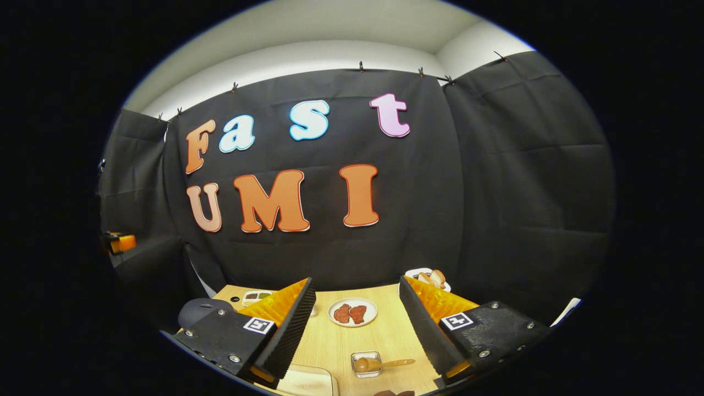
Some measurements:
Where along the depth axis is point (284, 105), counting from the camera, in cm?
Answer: 67.7 cm
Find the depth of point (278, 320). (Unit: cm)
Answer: 7.4 cm
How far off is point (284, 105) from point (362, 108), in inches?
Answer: 14.8 in
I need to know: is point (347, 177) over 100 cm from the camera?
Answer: no
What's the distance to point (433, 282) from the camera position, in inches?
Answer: 19.2 in
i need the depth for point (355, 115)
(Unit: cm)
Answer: 72.3 cm
